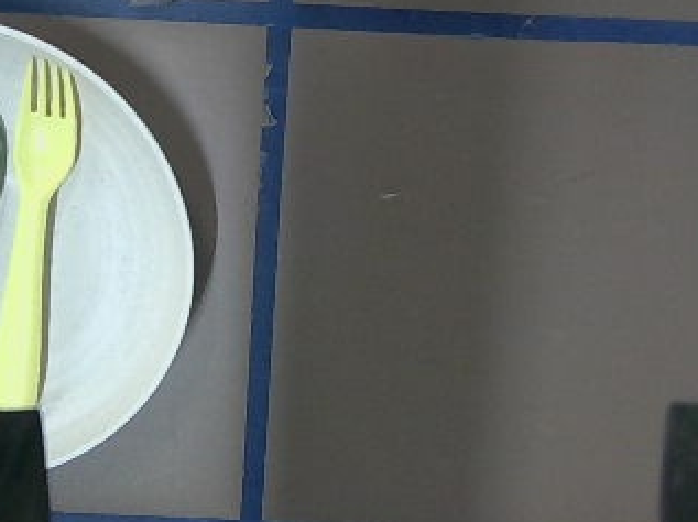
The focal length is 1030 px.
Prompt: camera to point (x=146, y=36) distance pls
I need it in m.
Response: 0.409

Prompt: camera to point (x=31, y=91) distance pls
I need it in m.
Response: 0.405

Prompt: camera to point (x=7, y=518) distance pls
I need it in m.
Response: 0.125

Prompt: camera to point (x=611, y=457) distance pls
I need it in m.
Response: 0.484

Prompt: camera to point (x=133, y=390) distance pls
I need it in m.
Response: 0.437

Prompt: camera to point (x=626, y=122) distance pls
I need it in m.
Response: 0.433

